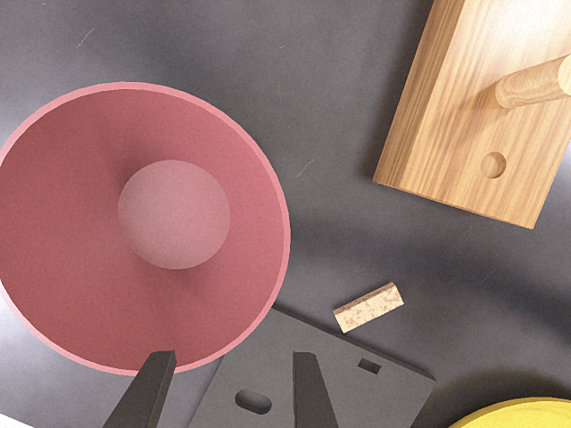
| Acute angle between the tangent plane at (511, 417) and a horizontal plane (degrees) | 0 deg |
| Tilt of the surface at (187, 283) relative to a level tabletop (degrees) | 55 deg |
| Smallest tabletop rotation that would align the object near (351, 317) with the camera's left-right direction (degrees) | 26 deg |
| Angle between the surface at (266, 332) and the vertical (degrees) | 90 deg |
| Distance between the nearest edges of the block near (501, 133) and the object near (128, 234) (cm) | 8 cm |
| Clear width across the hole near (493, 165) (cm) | 2 cm |
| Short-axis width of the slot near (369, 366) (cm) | 1 cm |
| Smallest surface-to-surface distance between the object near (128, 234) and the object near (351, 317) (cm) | 9 cm |
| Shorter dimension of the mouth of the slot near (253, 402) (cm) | 2 cm |
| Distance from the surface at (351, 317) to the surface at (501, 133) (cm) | 19 cm |
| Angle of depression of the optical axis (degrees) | 80 deg |
